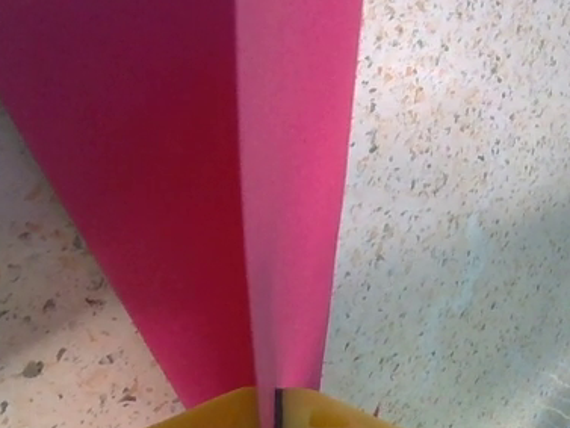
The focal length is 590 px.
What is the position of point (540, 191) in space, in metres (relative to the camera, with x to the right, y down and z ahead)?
(0.111, -0.010, 0.258)

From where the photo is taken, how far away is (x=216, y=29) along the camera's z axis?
3.84 inches

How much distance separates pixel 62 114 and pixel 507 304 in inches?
9.16

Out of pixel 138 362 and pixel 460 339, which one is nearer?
pixel 138 362

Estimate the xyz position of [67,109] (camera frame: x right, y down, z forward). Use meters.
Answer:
(-0.034, -0.016, 0.089)

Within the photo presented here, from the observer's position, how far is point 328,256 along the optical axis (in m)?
0.154

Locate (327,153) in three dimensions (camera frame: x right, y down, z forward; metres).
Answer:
(0.010, -0.014, 0.137)

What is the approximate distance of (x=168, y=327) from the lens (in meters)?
0.116

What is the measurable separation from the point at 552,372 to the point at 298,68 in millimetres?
323

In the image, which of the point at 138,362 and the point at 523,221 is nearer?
the point at 138,362

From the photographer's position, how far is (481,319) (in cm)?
25.2

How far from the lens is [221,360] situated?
4.84 inches

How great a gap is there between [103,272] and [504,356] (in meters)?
0.237

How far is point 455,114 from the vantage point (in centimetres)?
18.4

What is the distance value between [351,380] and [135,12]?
137 millimetres

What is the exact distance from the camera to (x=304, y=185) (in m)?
0.130

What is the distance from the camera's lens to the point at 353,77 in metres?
0.138

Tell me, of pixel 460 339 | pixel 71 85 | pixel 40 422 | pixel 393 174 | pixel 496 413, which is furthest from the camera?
pixel 496 413

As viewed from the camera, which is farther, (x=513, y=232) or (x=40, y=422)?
(x=513, y=232)

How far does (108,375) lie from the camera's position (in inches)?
4.60

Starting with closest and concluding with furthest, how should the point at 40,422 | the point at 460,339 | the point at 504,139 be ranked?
the point at 40,422
the point at 504,139
the point at 460,339

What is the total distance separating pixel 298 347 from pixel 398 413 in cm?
9.9
